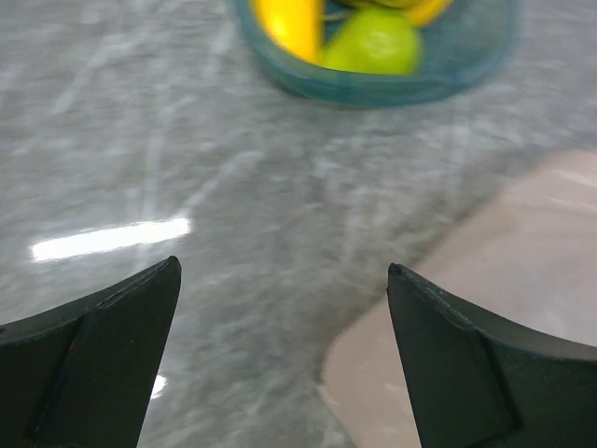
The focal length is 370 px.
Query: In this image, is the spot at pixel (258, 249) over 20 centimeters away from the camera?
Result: Yes.
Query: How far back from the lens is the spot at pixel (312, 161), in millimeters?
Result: 341 millimeters.
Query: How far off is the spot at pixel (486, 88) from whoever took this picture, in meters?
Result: 0.401 meters.
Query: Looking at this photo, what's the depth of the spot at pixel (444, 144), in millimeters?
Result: 379 millimeters.
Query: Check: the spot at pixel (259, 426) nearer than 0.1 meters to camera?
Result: No.
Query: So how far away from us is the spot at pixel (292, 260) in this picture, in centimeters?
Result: 32.6 centimeters.
